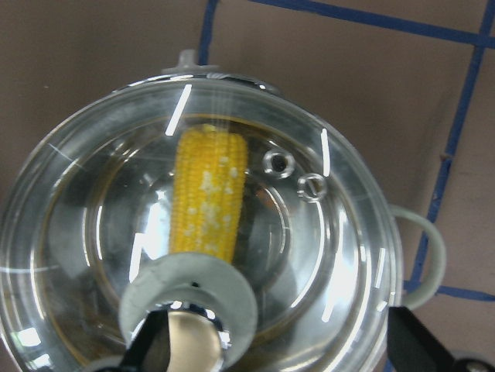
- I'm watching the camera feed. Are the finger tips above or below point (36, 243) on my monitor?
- Below
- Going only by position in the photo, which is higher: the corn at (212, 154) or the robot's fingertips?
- The corn at (212, 154)
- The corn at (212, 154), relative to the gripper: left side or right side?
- Left
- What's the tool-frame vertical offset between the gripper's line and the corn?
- Up: 7 centimeters
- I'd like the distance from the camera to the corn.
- 24 centimeters
